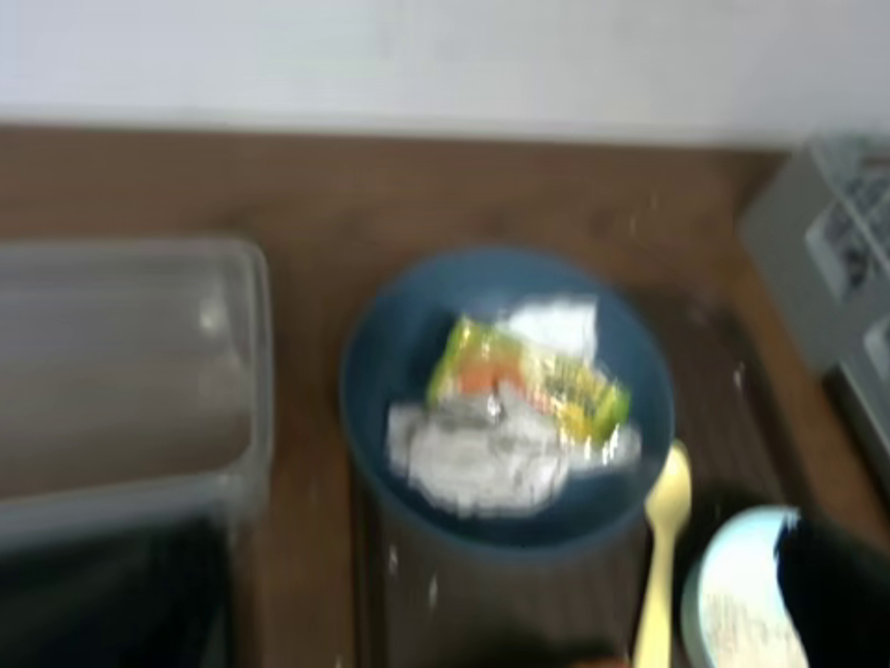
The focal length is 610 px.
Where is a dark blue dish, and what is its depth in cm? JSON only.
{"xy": [468, 281], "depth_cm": 40.6}
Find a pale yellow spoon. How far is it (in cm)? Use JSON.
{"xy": [670, 498], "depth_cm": 38.1}
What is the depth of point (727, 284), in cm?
50.2
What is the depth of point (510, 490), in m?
0.347
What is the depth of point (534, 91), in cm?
50.7
